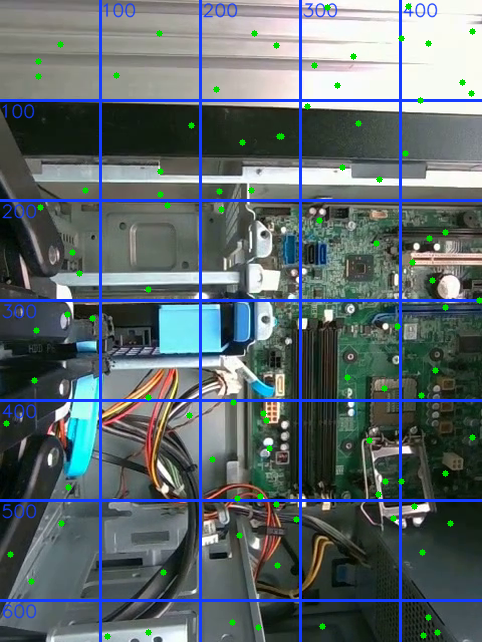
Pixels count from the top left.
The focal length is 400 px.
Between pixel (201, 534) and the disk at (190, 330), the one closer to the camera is the disk at (190, 330).
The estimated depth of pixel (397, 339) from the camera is 33.3 centimetres.
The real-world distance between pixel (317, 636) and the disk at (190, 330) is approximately 32.5 centimetres.
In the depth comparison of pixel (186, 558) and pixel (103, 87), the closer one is pixel (186, 558).
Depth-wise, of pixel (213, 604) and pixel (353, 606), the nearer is pixel (213, 604).
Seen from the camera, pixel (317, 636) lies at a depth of 33.6 centimetres.
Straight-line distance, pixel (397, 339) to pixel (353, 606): 24.8 centimetres.
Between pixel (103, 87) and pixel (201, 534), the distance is 33.8 centimetres.
